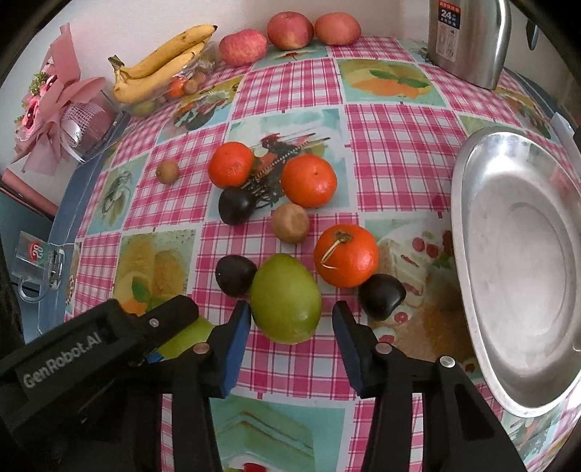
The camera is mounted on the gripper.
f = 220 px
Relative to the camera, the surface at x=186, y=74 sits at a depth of 23.3 cm.
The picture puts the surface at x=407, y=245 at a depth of 13.1 cm.
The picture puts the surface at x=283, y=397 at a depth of 11.9 cm.
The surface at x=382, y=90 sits 17.7 cm from the camera.
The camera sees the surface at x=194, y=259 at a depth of 16.6 cm.
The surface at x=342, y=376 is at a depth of 11.6 cm.
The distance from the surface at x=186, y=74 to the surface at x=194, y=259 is 29.3 cm.
